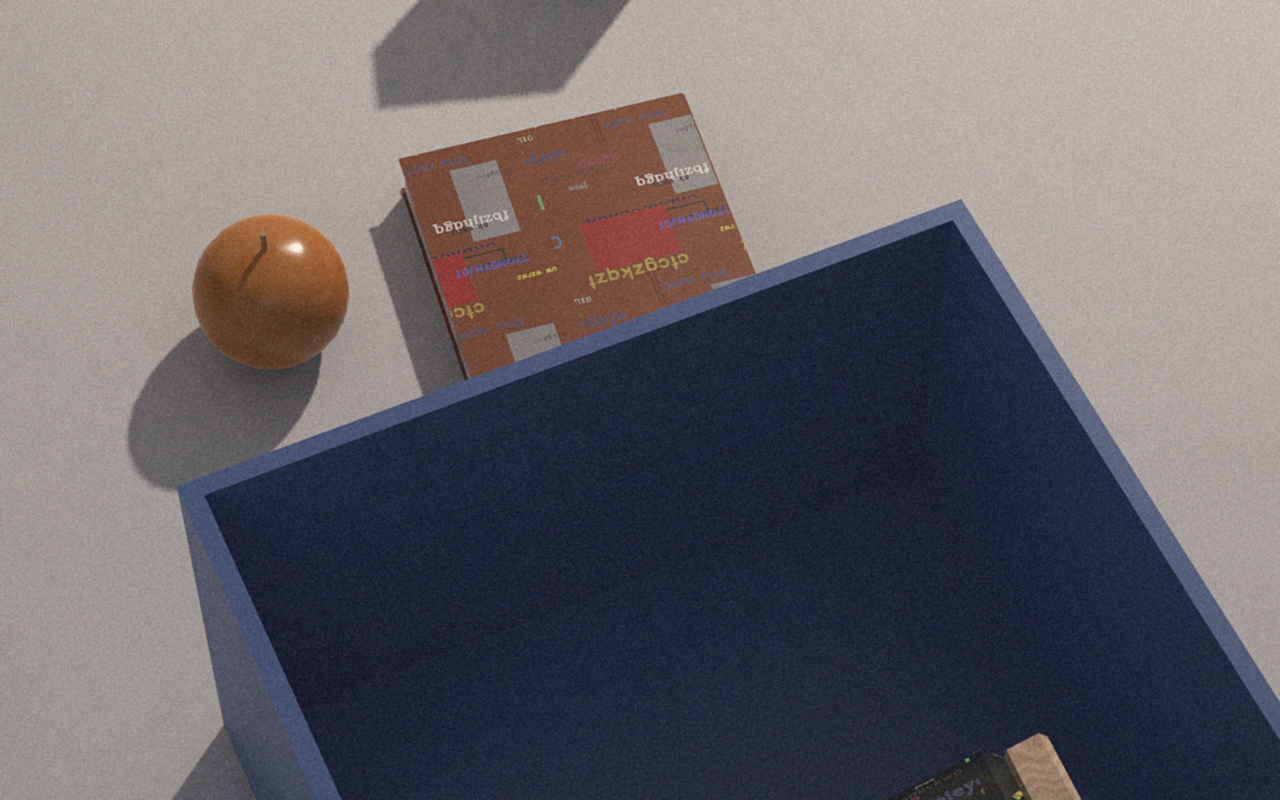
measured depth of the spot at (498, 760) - 4 feet
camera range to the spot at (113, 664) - 4 feet
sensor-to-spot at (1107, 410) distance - 5 feet
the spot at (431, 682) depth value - 4 feet
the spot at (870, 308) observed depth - 4 feet
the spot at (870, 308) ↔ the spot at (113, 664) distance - 1 foot
